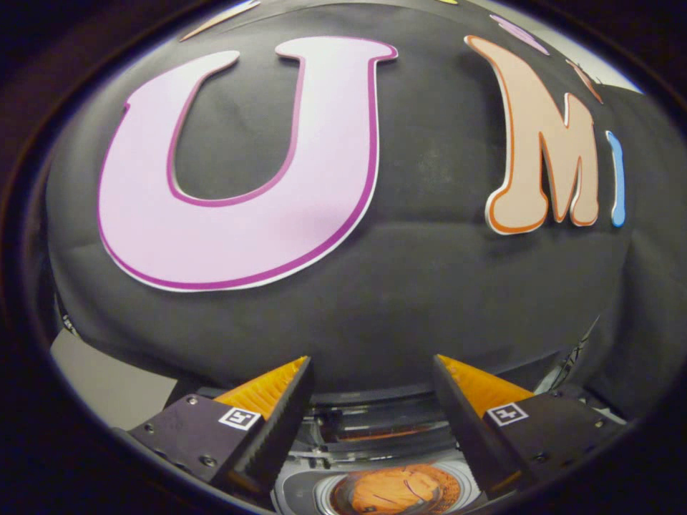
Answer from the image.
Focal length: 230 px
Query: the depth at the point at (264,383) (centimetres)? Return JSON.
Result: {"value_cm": 11.4}
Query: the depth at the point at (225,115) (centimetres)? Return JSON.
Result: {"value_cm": 14.4}
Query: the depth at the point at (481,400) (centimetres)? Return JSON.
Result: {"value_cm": 8.1}
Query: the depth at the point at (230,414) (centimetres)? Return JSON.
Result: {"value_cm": 6.8}
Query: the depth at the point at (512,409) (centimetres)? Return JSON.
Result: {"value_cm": 5.8}
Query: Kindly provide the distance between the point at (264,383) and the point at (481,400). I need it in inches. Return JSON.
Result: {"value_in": 4.7}
